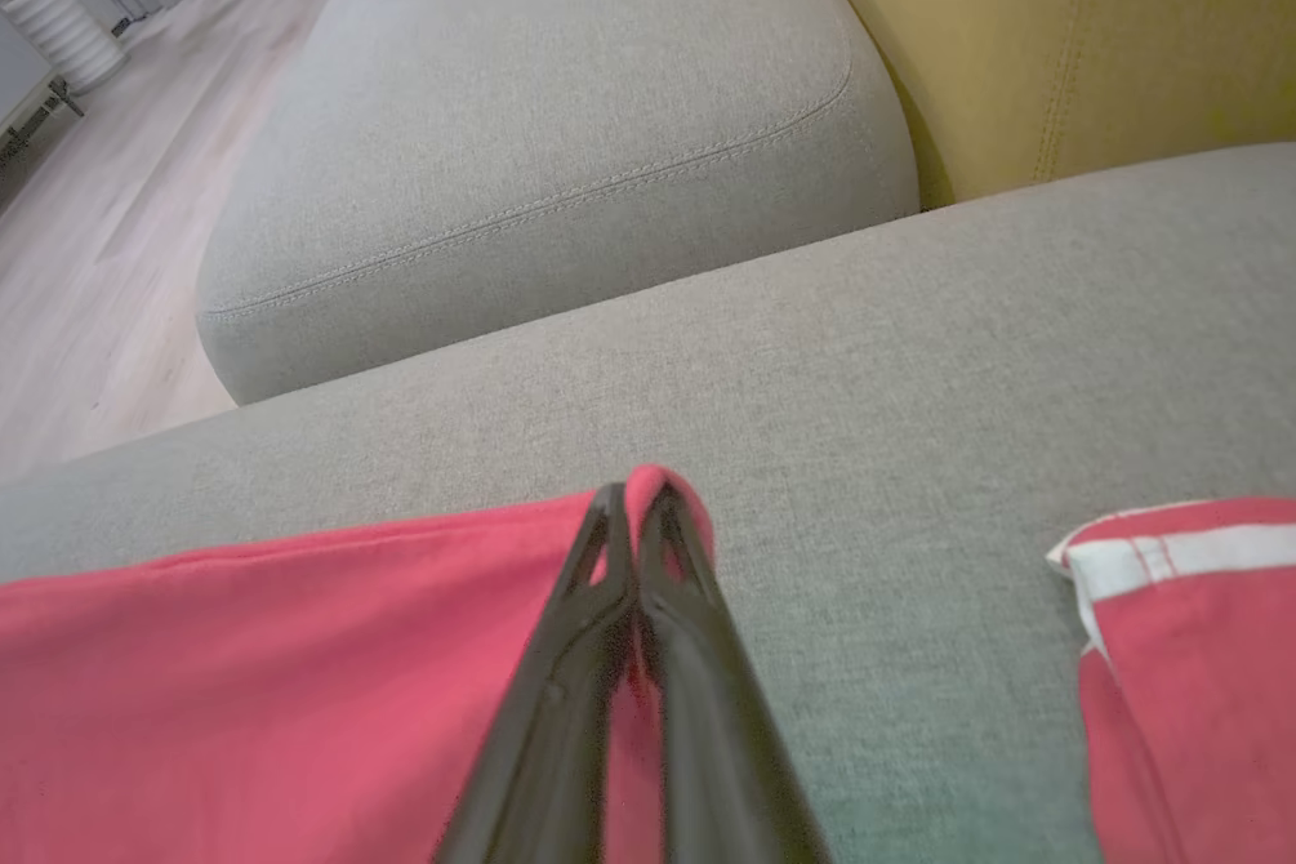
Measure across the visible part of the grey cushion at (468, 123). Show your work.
Actual size ≈ 49.7 cm
Opposite edges: (234, 190), (852, 14)
Apparent size = √((852 - 234)² + (190 - 14)²) = 643 px
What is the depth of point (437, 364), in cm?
31.3
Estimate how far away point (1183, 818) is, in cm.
10.7
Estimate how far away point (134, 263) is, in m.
1.388
